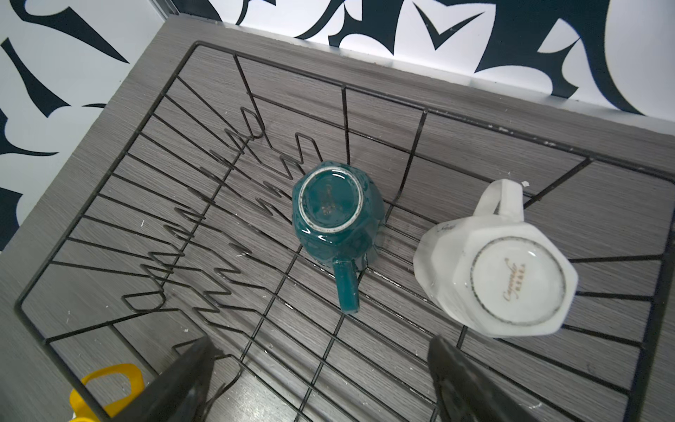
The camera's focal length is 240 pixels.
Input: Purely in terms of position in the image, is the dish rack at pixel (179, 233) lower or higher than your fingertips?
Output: higher
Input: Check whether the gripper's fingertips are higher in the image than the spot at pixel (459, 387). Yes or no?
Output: yes
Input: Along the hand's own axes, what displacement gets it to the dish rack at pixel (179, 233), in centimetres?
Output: left 20.8 centimetres / down 9.6 centimetres / forward 24.1 centimetres
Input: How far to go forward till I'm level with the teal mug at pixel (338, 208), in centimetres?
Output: around 8.8 centimetres
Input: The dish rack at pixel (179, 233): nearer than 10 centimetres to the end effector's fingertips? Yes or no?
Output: no
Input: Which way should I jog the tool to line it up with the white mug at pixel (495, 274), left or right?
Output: right
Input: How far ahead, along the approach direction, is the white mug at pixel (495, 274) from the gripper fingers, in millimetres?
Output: around 44 millimetres
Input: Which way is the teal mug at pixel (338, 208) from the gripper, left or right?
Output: right
